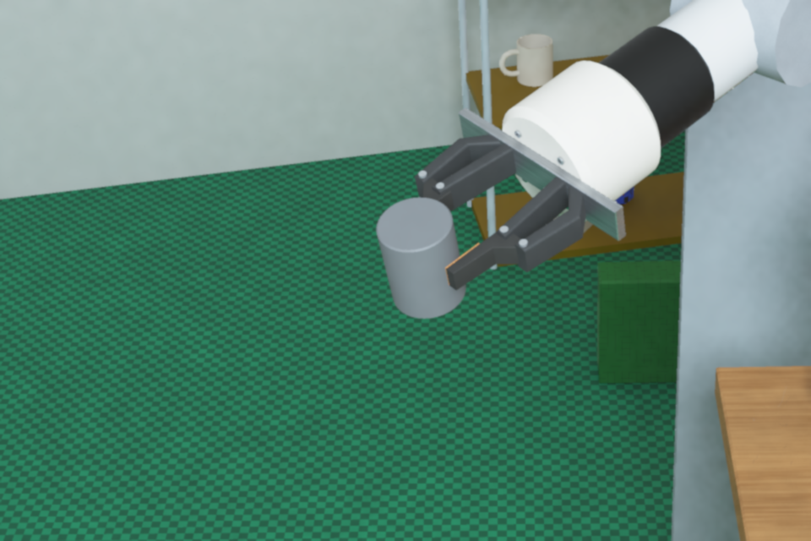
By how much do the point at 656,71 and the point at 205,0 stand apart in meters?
2.46

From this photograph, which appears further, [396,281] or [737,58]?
[737,58]

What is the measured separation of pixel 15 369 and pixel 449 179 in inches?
84.11

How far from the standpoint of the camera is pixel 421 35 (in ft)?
11.13

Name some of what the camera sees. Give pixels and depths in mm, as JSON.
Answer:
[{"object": "cylinder", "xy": [419, 256], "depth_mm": 863}]

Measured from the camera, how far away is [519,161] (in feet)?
3.04

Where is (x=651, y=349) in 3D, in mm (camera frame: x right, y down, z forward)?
(406, 130, 2738)

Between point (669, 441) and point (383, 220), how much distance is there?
1.84m

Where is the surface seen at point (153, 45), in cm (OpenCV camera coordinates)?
(-50.4, -45.0, 331.9)

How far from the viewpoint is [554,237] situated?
2.887ft

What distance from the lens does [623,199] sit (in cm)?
323.6

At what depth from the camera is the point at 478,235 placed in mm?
3213

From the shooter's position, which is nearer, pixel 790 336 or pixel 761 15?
pixel 761 15

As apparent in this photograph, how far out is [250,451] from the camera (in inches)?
105.70

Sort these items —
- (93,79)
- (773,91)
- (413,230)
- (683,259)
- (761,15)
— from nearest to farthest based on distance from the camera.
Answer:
(413,230)
(761,15)
(773,91)
(683,259)
(93,79)

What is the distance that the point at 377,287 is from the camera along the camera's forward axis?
10.092 feet

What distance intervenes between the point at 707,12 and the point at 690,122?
0.213ft

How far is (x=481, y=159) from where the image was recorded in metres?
0.93
